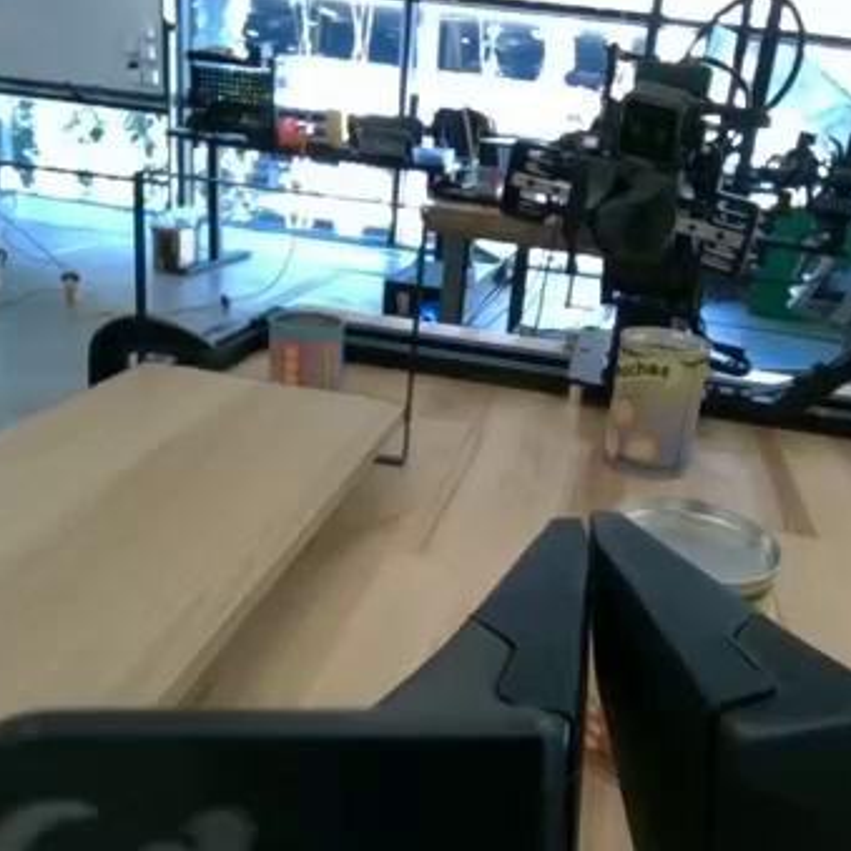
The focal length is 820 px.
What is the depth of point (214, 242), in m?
3.830
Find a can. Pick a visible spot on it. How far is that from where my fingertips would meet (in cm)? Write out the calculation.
Where the fingertips would meet: pixel (583, 549), depth ~ 11.0 cm
Can: pixel (663, 357), depth ~ 57.0 cm
Forward = object depth - fingertip depth = 57.0 - 11.0 = 46.0 cm
Right of the fingertips ~ 9.9 cm
Down from the fingertips ~ -5.4 cm
Straight-line distance = sqrt(forward**2 + right**2 + down**2) = sqrt(46.0**2 + 9.9**2 + (-5.4)**2) = 47.4 cm
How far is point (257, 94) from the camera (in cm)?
358.4
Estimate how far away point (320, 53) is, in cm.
368.7
